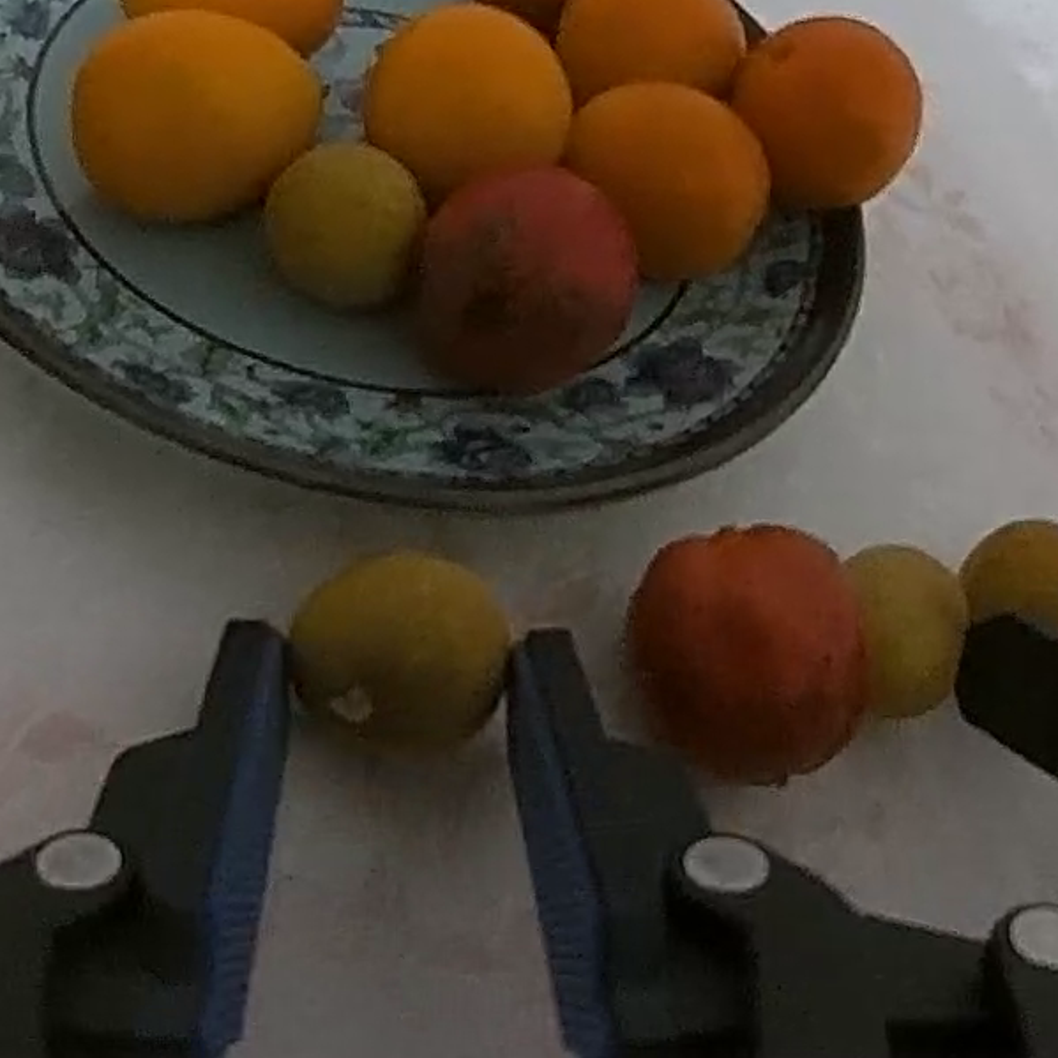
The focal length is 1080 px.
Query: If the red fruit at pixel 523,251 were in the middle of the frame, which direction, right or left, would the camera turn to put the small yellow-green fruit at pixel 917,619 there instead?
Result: right
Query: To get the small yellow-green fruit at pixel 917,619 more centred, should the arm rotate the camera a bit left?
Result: no
